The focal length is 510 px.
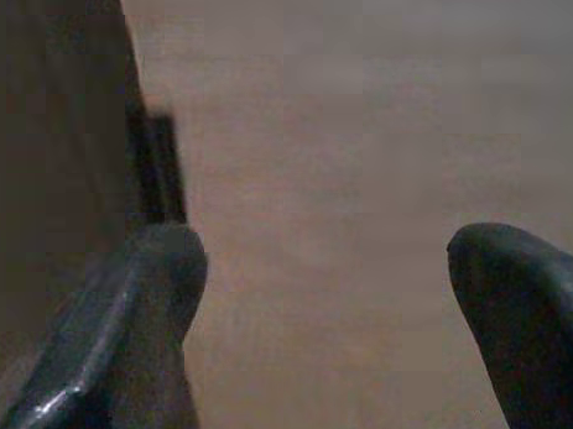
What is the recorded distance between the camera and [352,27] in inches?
6.15

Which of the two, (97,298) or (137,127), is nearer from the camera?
(97,298)

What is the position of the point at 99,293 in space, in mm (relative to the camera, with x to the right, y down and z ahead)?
(-25, 11, 68)

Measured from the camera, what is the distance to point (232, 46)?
6.08 inches

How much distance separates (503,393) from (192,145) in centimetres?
12.3

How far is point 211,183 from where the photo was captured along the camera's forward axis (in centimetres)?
18.0

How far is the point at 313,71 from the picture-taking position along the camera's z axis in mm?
163

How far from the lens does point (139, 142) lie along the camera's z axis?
17.3 cm

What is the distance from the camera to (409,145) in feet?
0.596

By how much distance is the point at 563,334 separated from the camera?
0.212 ft

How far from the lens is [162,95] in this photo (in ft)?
0.525

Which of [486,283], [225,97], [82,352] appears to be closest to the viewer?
[82,352]

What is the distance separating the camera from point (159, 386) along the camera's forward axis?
0.079 meters

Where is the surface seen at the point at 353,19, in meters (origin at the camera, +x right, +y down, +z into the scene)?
(0.021, -0.061, 0.155)

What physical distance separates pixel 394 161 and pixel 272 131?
4.7cm

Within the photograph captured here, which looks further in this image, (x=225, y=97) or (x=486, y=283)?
(x=225, y=97)

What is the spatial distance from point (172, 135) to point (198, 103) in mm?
15

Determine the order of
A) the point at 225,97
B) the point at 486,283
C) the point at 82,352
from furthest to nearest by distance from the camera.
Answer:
the point at 225,97 > the point at 486,283 > the point at 82,352

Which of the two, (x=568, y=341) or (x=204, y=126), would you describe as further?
(x=204, y=126)

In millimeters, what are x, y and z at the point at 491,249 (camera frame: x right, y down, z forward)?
(35, 6, 85)

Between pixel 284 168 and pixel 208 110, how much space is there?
0.114 ft
